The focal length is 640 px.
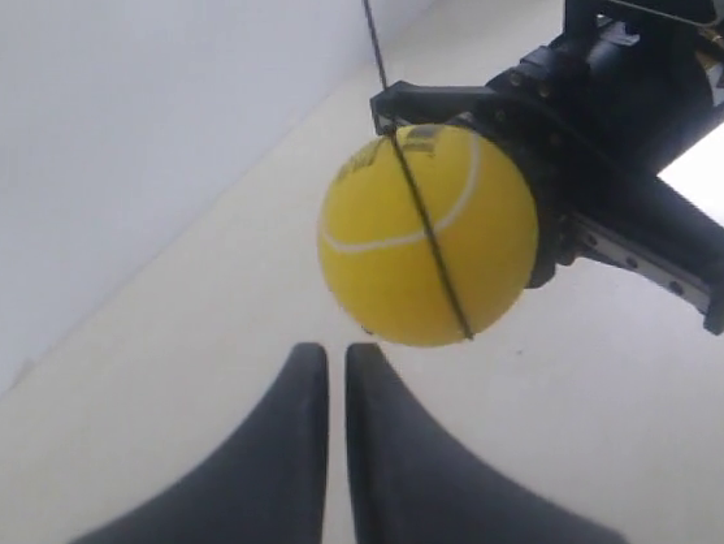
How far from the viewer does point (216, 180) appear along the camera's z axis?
0.636 metres

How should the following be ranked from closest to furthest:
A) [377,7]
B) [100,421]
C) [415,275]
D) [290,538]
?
[290,538] < [415,275] < [100,421] < [377,7]

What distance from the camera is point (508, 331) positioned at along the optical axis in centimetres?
41.0

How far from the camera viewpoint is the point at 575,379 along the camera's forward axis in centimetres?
37.0

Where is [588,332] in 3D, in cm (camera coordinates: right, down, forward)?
(13.6, 3.6, 39.6)

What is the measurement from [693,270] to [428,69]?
68.0cm

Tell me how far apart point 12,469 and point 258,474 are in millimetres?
408

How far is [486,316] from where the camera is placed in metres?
0.192

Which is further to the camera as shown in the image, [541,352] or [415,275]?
[541,352]

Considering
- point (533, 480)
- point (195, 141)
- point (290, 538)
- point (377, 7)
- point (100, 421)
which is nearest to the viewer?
point (290, 538)

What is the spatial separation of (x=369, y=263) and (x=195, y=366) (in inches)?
11.63

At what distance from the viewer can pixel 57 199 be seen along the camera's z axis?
48.2 cm

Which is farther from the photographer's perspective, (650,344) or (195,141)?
(195,141)

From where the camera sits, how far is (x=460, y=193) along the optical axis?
183mm

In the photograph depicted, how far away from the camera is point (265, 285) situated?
50.9cm

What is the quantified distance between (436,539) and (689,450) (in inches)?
12.20

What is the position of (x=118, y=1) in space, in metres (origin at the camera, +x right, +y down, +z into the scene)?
(-0.195, -0.217, 0.502)

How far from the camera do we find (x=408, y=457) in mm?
77

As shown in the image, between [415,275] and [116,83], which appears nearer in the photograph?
[415,275]

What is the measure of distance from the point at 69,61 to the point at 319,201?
239 mm

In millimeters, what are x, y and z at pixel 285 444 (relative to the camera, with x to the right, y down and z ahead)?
(-9, 21, 80)

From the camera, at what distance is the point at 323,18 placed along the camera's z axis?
2.493 feet

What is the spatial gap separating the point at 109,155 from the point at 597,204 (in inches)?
16.89
